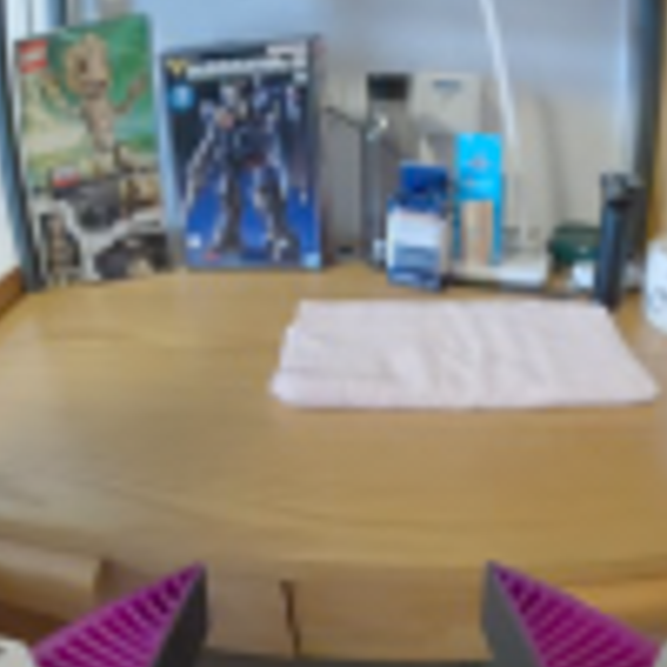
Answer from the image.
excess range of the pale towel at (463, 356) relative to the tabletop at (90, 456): 4 in.
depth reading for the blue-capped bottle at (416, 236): 27 in.
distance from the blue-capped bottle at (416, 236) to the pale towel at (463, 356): 7 in.
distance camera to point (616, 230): 24 in.
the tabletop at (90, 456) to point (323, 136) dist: 18 in.
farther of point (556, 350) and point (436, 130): Point (436, 130).
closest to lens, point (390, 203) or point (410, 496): Point (410, 496).
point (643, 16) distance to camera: 26 in.
